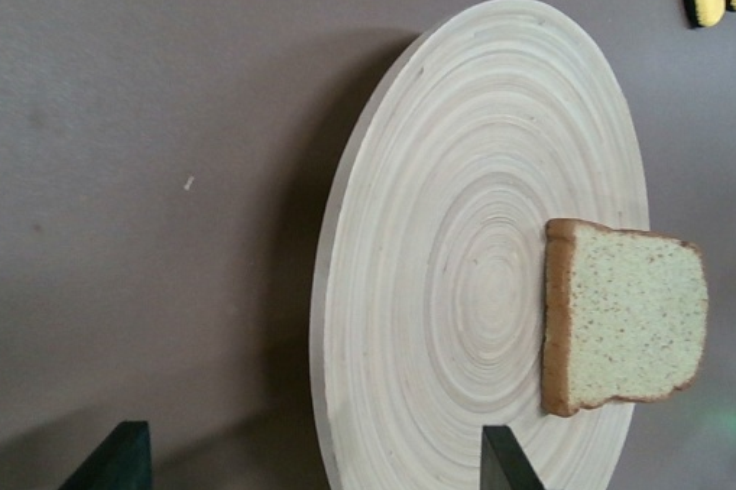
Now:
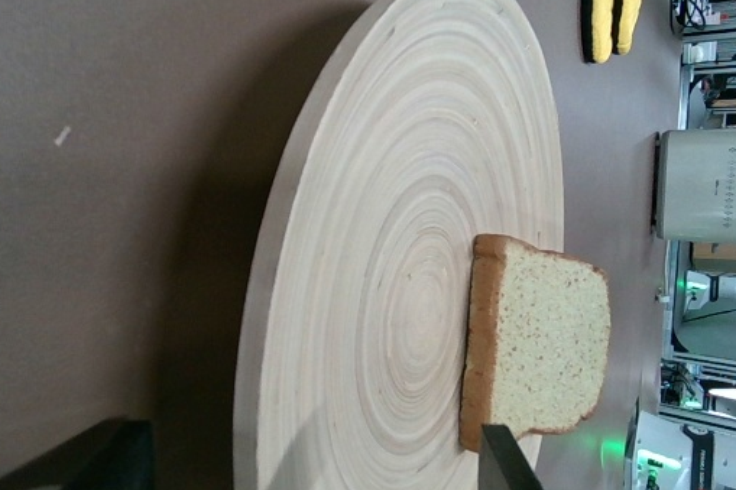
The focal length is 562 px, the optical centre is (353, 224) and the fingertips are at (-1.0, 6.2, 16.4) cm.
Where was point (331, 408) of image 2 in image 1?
[402, 369]
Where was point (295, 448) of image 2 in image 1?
[366, 395]
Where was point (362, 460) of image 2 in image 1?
[438, 414]
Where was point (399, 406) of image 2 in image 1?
[475, 372]
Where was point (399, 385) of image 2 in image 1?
[473, 354]
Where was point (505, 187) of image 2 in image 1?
[576, 173]
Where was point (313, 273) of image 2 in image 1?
[372, 264]
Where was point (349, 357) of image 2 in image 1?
[418, 329]
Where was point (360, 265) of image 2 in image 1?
[422, 254]
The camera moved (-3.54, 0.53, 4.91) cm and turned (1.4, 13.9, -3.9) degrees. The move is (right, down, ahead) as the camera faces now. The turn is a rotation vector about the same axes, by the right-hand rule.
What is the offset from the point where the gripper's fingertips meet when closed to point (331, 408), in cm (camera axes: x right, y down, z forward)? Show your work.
Same point in image 1: (402, 369)
Lens distortion: small
Corrected for the turn = (402, 369) rotated by (-1.4, -13.9, 3.9) degrees = (254, 384)
Parallax in x = 254 - 331 = -77 px
Pixels from centre = 254 - 353 = -99 px
Depth = (focal length * move right - pixels from centre * move ahead) / parallax = (562 * (-3.54) - (-99) * 4.91) / (-77) = (-1989.48 - (-486.09)) / (-77) = -1503.39 / (-77) = 19.5 cm
Right of the camera = (x - centre x) * depth / focal length = (331 - 353) * 19.5 / 562 = -0.8 cm
Down from the camera = (y - centre y) * depth / focal length = (408 - 224) * 19.5 / 562 = 6.4 cm
Offset = (right, down, depth) - fingertips = (-0.8, 6.4, 19.5) - (-1.0, 6.2, 16.4) = (0.2, 0.2, 3.1) cm
Would the fingertips close on that exact spot? no
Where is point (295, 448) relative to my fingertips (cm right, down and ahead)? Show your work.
Same point in image 1: (366, 395)
Lens distortion: small
Corrected for the turn = (366, 395) rotated by (-1.4, -13.9, 3.9) degrees = (215, 411)
Parallax in x = 215 - 295 = -80 px
Pixels from centre = 215 - 353 = -138 px
Depth = (focal length * move right - pixels from centre * move ahead) / parallax = (562 * (-3.54) - (-138) * 4.91) / (-80) = (-1989.48 - (-677.58)) / (-80) = -1311.9 / (-80) = 16.4 cm
Right of the camera = (x - centre x) * depth / focal length = (295 - 353) * 16.4 / 562 = -1.7 cm
Down from the camera = (y - centre y) * depth / focal length = (448 - 224) * 16.4 / 562 = 6.5 cm
Offset = (right, down, depth) - fingertips = (-1.7, 6.5, 16.4) - (-1.0, 6.2, 16.4) = (-0.7, 0.3, 0.0) cm
Would the fingertips close on that exact spot? yes
